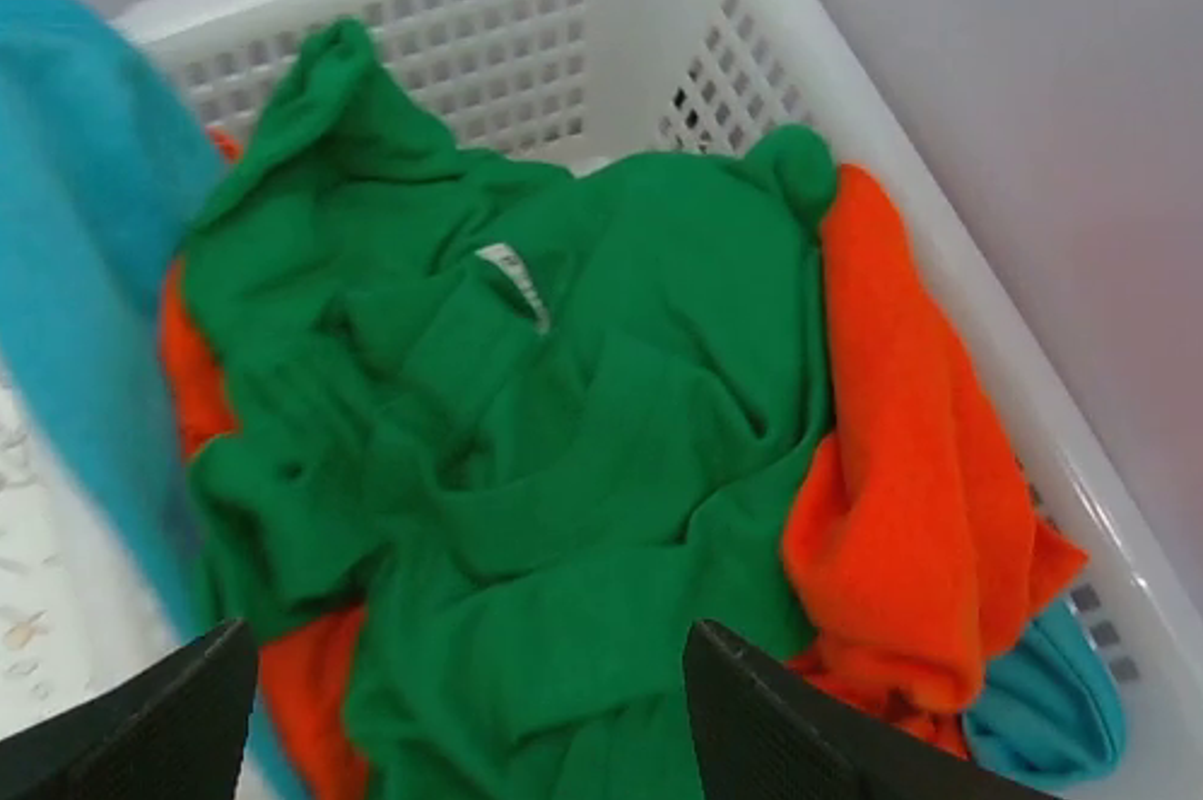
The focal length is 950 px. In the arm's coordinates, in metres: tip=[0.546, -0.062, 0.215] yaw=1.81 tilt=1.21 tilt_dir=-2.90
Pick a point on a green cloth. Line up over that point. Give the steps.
Green cloth: pixel (548, 456)
Spot straight below the gripper: (473, 724)
Error right in the picture ≈ 0.020 m
Error up in the picture ≈ 0.072 m
Picture right, in the arm's axes = (cos(yaw), sin(yaw)) = (cos(1.81), sin(1.81)) = (-0.237, 0.972)
Picture up, in the arm's axes = (-sin(yaw), cos(yaw)) = (-0.972, -0.237)
Move = error right · picture right + error up · picture up = 0.020 · (-0.237, 0.972) + 0.072 · (-0.972, -0.237) = (-0.075, 0.002) m
New position = tip + move = (0.546, -0.062) + (-0.075, 0.002) = (0.471, -0.060) m
Length of the move = √((-0.075)² + 0.002²) = 0.075 m
Lined up already (within 0.02 m)? 0.075 ≥ 0.02, so no
